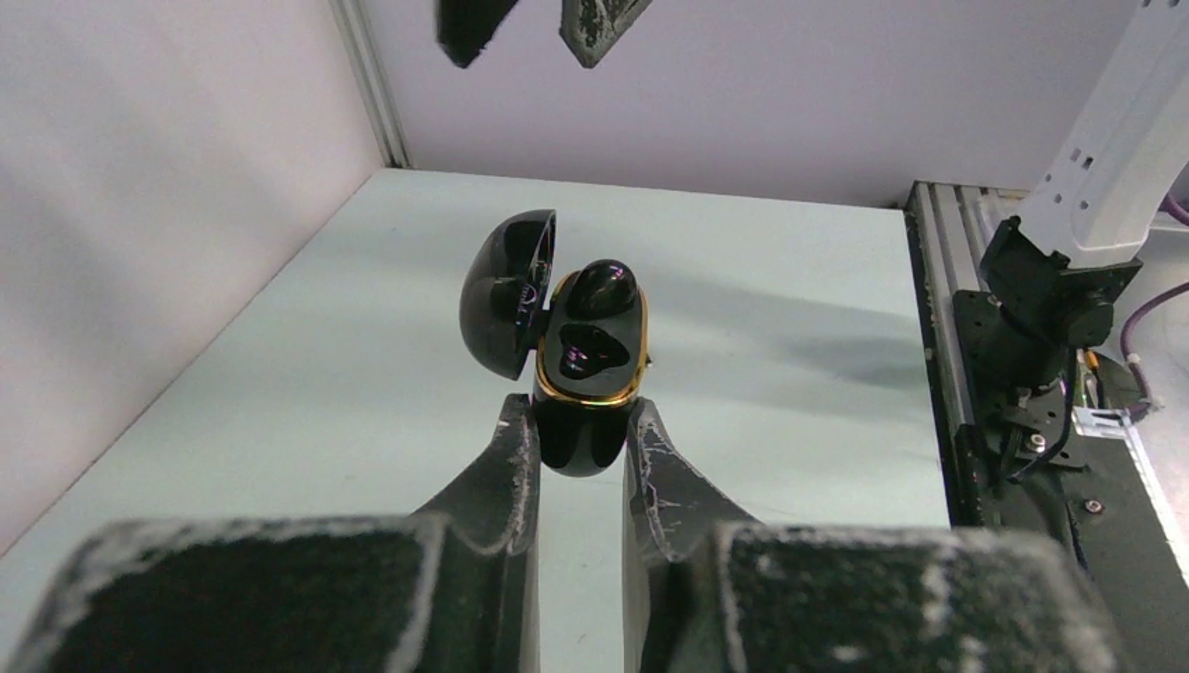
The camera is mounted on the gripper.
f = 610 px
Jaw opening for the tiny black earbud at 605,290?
Around 0.6 in
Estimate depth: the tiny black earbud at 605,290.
Around 5.0 in
